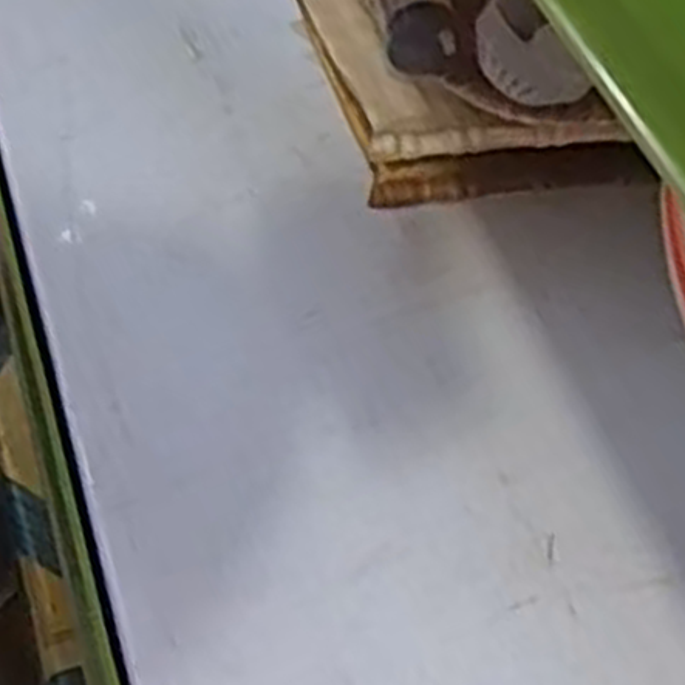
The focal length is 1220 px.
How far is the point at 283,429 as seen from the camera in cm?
51.6

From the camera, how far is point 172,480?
497 millimetres

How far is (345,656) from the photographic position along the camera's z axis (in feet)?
1.536

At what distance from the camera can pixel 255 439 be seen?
513 mm

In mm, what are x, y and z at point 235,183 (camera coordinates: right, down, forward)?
(-51, -77, 583)

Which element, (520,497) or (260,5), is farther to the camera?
(260,5)

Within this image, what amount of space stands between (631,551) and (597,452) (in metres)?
0.042

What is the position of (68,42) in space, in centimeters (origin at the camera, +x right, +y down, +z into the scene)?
(-14.5, -15.9, 62.7)

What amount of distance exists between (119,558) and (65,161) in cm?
20.1

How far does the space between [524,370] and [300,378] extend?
0.317 ft

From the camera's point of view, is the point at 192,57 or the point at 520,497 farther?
the point at 192,57

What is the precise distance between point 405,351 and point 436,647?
12.9cm

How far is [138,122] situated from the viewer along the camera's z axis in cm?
59.6

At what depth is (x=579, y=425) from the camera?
530 mm

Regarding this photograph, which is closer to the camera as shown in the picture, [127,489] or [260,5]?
[127,489]

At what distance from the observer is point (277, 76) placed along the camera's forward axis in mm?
623

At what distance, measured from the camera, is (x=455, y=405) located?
53.2cm

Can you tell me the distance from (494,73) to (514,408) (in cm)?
14.3

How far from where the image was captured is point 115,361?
0.521 m

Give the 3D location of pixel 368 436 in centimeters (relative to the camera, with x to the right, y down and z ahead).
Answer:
(1.0, 3.9, 52.2)

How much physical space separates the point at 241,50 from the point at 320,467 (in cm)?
24.3
